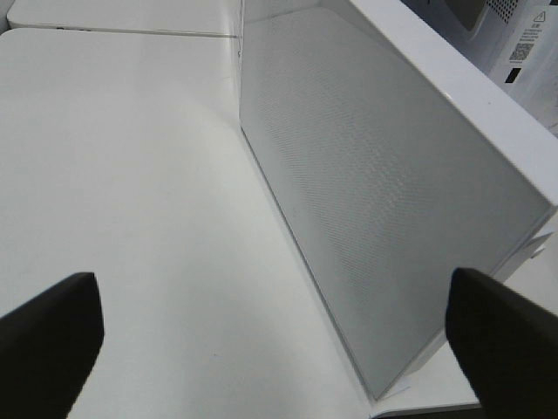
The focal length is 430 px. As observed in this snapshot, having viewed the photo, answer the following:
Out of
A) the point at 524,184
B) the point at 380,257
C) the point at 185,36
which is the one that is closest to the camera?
the point at 524,184

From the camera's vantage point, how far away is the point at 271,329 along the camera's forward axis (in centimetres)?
37.7

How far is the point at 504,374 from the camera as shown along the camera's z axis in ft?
0.316

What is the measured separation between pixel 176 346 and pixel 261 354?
7.1 centimetres

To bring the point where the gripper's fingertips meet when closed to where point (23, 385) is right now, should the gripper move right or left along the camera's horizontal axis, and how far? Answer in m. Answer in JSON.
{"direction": "left", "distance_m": 0.050}

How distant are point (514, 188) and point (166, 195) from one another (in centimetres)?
36.3

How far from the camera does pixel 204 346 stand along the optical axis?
0.362 m

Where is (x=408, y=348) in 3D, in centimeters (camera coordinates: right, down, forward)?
(8.2, 9.9, 27.2)

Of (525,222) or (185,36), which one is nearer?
(525,222)

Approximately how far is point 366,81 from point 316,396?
9.65 inches

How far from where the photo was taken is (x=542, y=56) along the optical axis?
484 millimetres

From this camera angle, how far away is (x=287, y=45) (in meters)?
0.354

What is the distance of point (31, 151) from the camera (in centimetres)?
49.0

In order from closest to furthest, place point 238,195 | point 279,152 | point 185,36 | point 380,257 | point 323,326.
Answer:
point 380,257 → point 323,326 → point 279,152 → point 238,195 → point 185,36

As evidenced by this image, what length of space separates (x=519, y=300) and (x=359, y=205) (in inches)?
7.67

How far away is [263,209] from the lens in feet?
1.523

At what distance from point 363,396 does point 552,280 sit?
239 millimetres

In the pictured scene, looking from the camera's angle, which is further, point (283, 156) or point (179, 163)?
point (179, 163)

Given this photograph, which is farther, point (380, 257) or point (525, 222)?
point (380, 257)

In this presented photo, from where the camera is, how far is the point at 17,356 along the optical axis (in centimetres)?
8.3

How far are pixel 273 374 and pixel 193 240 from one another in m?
0.150

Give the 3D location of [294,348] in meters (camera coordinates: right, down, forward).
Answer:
(0.014, 0.134, 0.367)

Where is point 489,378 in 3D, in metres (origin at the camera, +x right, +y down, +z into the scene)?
(0.050, 0.044, 0.102)

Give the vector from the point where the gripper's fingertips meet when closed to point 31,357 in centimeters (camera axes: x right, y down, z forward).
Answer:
(-5.0, 0.2, -3.3)

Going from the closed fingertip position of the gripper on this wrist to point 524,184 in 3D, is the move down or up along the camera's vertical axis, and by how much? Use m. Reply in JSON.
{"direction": "up", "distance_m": 0.034}

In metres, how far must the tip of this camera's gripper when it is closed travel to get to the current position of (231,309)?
0.278

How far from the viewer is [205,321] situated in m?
0.376
